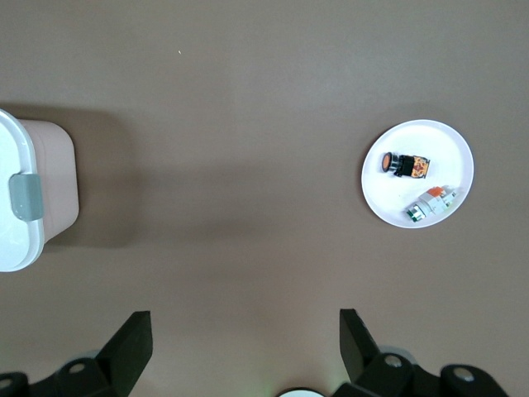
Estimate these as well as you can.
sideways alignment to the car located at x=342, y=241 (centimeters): no car in view
